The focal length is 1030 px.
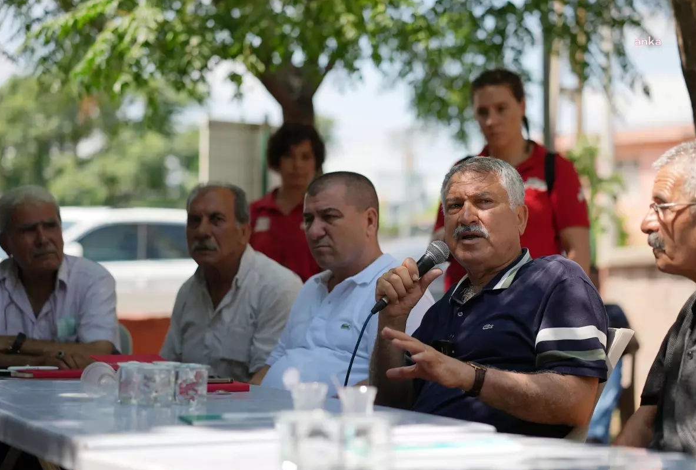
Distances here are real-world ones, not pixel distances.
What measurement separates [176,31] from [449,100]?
4.26m

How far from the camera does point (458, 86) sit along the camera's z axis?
34.2ft

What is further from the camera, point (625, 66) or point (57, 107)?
point (57, 107)

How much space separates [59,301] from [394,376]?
9.65ft

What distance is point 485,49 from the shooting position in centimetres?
824

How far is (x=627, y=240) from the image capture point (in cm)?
2751

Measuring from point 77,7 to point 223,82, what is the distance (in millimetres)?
1253

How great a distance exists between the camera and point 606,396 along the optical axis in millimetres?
7463

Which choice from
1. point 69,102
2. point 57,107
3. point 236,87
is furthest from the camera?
point 57,107

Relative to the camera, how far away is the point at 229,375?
18.2 ft

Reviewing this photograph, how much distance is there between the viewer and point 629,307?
13482mm

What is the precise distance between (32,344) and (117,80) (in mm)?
3237

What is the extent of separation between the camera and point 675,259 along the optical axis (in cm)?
334

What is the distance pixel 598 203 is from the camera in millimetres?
19359

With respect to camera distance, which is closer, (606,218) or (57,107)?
(57,107)

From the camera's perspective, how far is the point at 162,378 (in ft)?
10.7

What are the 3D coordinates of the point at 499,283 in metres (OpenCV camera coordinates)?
(0.56, 0.18, 3.83)

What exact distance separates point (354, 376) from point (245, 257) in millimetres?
1439

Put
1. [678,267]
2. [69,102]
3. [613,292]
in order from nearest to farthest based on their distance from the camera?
[678,267] < [69,102] < [613,292]

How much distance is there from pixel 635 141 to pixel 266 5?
3808cm

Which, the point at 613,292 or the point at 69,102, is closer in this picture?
the point at 69,102

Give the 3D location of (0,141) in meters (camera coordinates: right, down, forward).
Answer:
(-13.33, -3.59, 39.41)

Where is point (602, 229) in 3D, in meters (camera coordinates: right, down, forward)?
(4.27, -0.10, 17.19)
